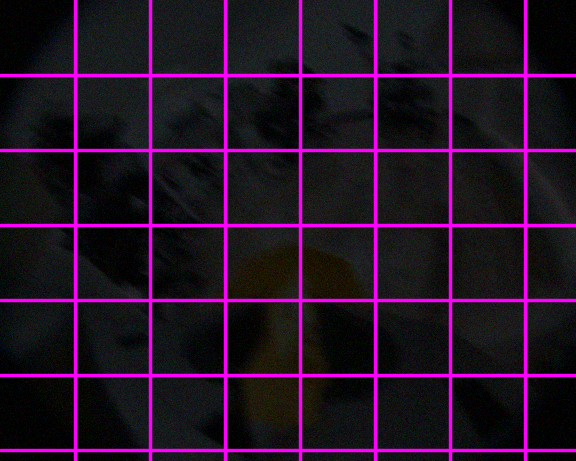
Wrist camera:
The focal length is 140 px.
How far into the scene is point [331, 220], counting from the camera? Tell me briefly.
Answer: Somewhere near 594 millimetres.
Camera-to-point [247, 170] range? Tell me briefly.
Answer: I'd estimate 1906 millimetres.
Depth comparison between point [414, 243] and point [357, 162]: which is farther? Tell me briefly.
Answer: Point [357, 162] sits farther back.
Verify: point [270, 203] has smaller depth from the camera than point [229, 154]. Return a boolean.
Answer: true
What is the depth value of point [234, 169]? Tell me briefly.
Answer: About 2452 millimetres from the camera.
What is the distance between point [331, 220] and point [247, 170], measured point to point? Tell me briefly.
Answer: My estimate is 1771 millimetres.
